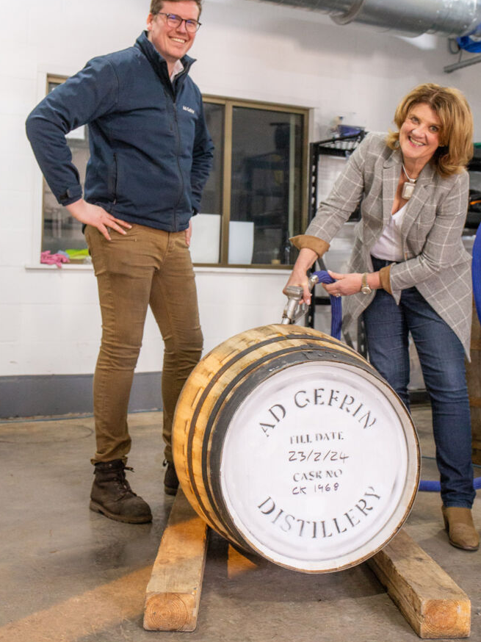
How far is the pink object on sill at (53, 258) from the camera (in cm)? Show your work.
Edges: (40, 258), (69, 260)
Physical span ≈ 18.9 cm
Span in the image = √((69 - 40)² + (260 - 258)²) = 29 px
Focal length ≈ 650 px
Distance from the camera = focal length · physical span / span in the image = 650 · 18.9 / 29 = 423.6 cm
